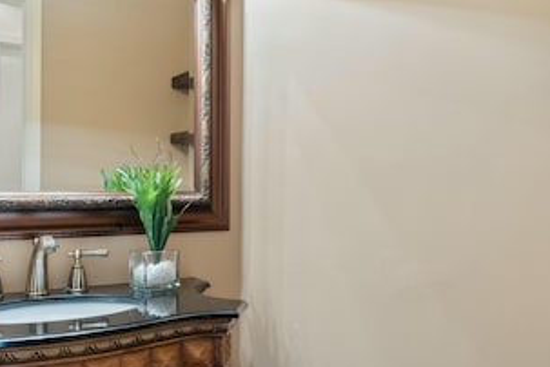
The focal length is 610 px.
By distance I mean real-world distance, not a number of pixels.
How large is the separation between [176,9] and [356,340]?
1.20 m

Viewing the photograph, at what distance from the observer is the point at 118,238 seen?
1.85m

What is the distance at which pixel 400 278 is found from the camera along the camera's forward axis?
5.91ft

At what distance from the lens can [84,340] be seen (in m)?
1.23

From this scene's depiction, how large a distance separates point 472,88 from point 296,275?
0.79 m

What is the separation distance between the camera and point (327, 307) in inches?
75.5

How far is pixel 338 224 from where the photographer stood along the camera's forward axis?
6.26 ft

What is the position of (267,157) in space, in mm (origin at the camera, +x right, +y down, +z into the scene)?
(-24, -86, 2061)

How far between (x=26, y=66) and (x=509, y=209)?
140 cm

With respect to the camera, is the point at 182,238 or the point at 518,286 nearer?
the point at 518,286

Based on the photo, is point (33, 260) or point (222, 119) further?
point (222, 119)

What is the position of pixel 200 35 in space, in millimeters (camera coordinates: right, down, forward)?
(-244, -483, 2028)

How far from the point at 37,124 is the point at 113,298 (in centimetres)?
55

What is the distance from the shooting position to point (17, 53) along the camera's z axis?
172 centimetres

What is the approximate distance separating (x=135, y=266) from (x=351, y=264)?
66cm

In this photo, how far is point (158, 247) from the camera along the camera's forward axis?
174 cm

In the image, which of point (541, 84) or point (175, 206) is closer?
point (541, 84)

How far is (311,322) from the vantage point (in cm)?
195

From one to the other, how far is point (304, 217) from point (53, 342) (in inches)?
38.1

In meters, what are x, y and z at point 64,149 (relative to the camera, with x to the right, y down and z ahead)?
(-0.62, -0.10, 1.79)

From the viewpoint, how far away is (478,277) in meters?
1.69
